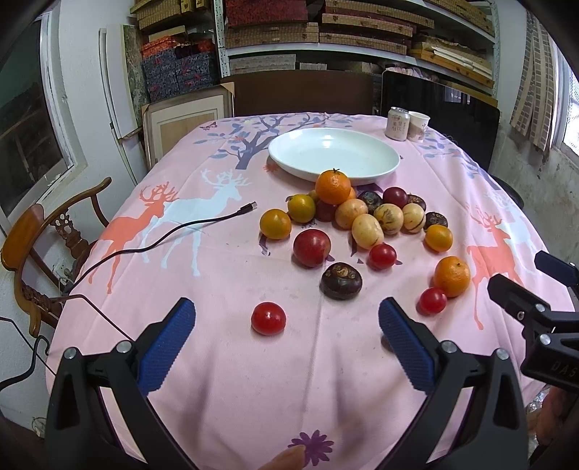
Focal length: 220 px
depth to point (448,174) (meters) = 0.39
point (304,376) range from camera (meters) = 0.16
extra depth of point (284,158) over point (189,278) (meters) = 0.18
point (288,307) z distance from camera (meters) = 0.21
depth margin point (404,266) over point (256,393) (meters) = 0.09
